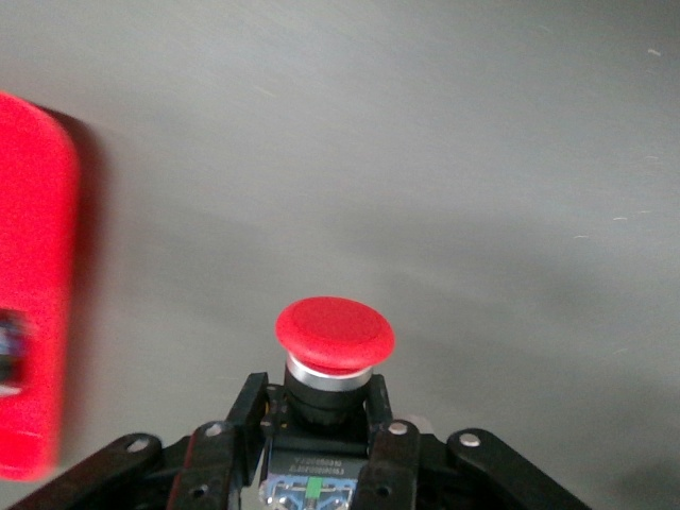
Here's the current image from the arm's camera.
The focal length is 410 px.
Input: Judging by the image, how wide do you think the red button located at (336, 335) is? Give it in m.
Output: Close to 0.04 meters.
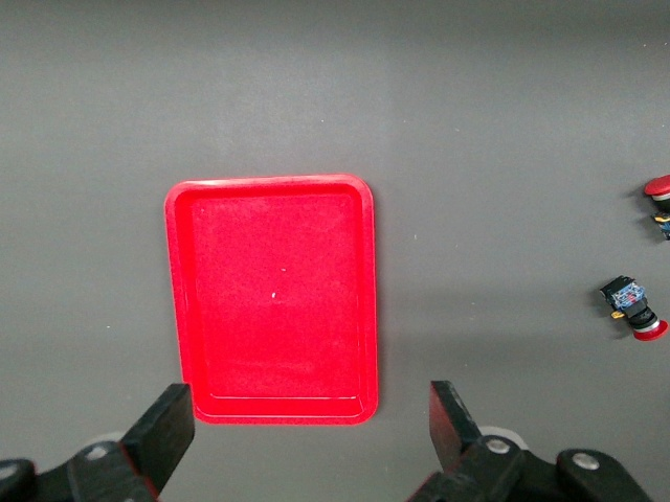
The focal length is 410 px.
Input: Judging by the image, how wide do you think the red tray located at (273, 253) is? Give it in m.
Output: Close to 0.27 meters.
